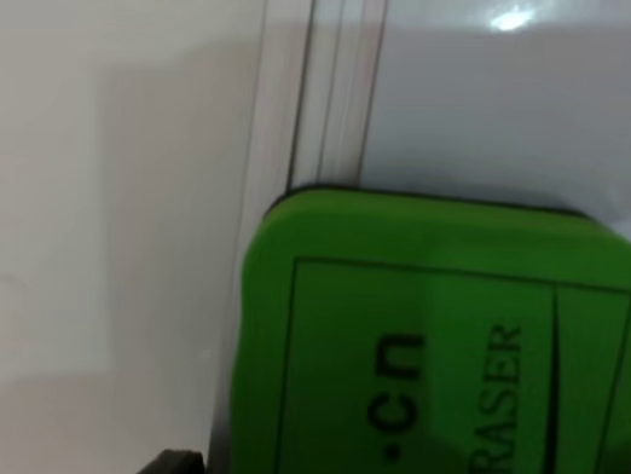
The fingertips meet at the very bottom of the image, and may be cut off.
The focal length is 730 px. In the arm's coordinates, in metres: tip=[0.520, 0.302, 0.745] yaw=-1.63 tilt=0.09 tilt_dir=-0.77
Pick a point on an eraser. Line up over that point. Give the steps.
Eraser: at (447, 387)
Going straight down, the gripper lands at: (413, 472)
Error right in the picture ≈ 0.004 m
Error up in the picture ≈ 0.024 m
Picture right, in the arm's axes = (cos(yaw), sin(yaw)) = (cos(-1.63), sin(-1.63)) = (-0.059, -0.998)
Picture up, in the arm's axes = (-sin(yaw), cos(yaw)) = (0.998, -0.059)
Move = error right · picture right + error up · picture up = 0.004 · (-0.059, -0.998) + 0.024 · (0.998, -0.059) = (0.024, -0.005) m
Target = tip + move = (0.520, 0.302) + (0.024, -0.005) = (0.544, 0.297) m
Distance to move = √(0.024² + (-0.005)²) = 0.025 m
Lined up to begin with (within 0.02 m)? 0.025 ≥ 0.02, so no
